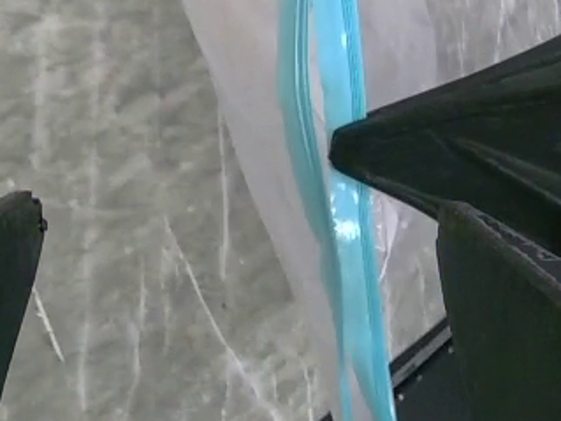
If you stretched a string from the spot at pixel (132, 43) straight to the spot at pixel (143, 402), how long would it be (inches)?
7.3 inches
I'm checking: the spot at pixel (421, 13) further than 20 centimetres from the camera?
Yes
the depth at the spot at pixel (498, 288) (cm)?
11.3 centimetres
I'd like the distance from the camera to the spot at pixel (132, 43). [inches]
14.2 inches
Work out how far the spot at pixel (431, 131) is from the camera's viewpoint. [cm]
18.9 centimetres
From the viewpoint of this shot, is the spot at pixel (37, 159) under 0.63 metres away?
Yes
